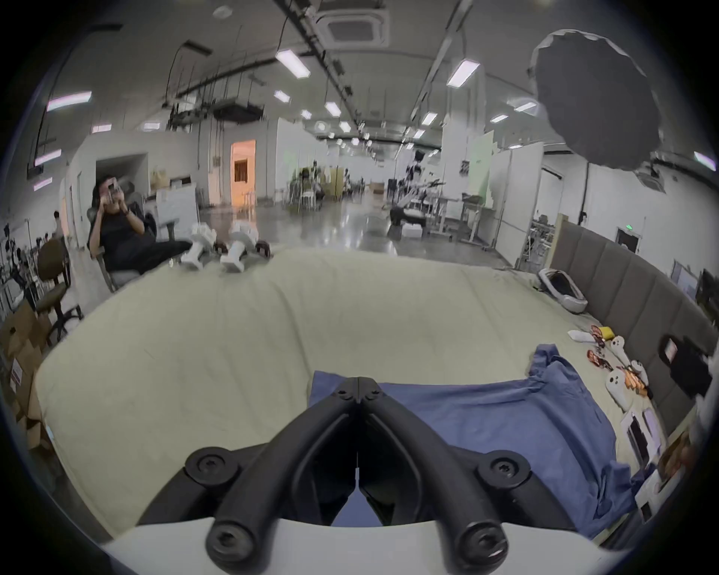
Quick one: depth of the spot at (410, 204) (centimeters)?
416 centimeters
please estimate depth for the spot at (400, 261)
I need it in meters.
0.88 meters
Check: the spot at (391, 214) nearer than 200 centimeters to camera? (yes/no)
no
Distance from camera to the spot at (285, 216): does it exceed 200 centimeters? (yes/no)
yes
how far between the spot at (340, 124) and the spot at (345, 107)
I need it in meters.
0.66 meters
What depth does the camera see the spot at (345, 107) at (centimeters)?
559 centimeters
